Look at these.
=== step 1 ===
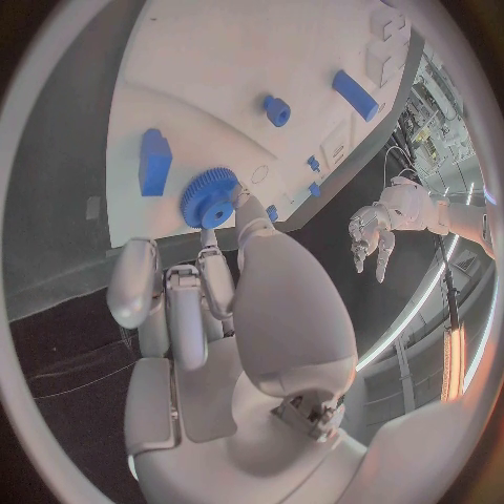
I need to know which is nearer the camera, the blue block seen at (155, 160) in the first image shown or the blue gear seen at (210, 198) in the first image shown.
The blue block
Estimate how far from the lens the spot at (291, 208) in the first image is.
0.34 m
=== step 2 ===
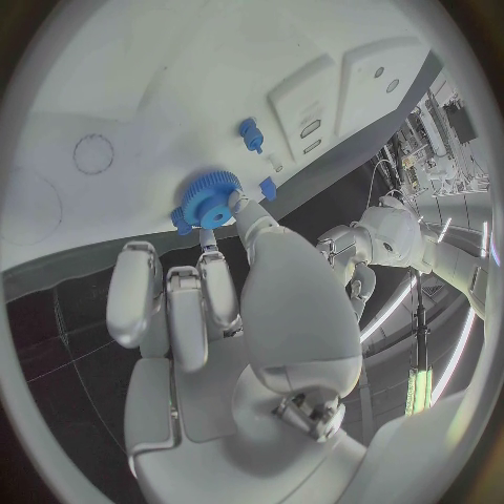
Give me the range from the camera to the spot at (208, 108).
0.06 m
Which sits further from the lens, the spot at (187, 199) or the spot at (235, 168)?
The spot at (235, 168)
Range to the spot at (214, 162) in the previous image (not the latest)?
0.11 m
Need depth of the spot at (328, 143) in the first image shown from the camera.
0.16 m
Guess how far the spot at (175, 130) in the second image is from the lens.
0.07 m
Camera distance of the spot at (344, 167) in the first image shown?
0.33 m
